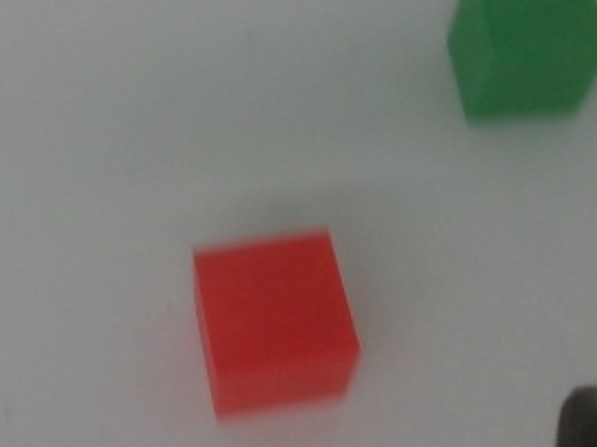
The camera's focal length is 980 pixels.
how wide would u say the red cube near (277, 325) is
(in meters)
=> Side to side, the width of the red cube near (277, 325) is about 0.052 meters.
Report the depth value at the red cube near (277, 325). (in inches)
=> The depth of the red cube near (277, 325) is 13.1 inches.
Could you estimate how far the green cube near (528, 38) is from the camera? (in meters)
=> Along the camera's viewing axis, the green cube near (528, 38) is 0.406 meters out.
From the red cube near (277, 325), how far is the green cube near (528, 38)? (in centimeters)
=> The red cube near (277, 325) and the green cube near (528, 38) are 17.0 centimeters apart.
